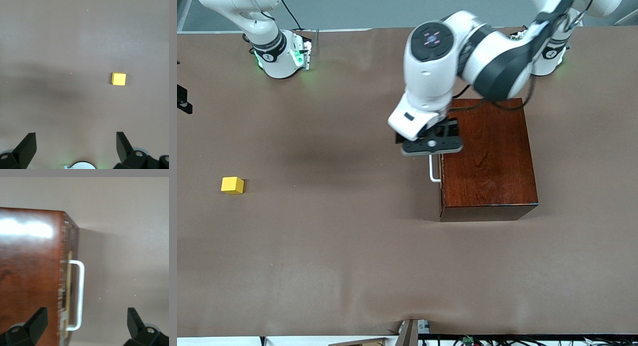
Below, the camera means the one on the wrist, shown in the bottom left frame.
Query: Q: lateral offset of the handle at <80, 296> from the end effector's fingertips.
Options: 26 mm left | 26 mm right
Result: 26 mm left
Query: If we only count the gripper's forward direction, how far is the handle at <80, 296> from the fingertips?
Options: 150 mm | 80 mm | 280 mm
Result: 150 mm
